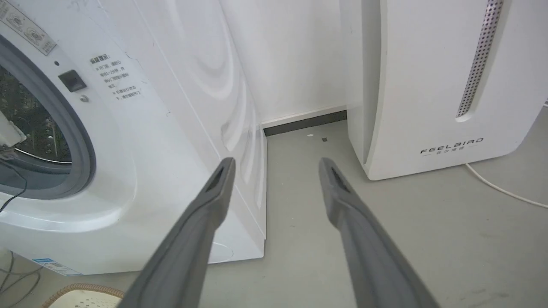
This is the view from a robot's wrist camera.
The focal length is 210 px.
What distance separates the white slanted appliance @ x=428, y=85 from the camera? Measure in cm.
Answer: 37.9 centimeters
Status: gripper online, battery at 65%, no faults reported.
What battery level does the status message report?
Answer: The status message reports a battery level of 65%.
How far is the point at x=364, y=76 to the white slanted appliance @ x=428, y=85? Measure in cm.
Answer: 11.4 centimeters
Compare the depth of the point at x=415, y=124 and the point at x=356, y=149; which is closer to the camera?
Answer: the point at x=415, y=124
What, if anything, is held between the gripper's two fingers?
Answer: Nothing, it's empty
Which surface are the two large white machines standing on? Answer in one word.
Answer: Floor
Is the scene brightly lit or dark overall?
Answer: The scene is brightly lit overall.
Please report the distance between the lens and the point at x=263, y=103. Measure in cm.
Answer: 79.5 centimeters
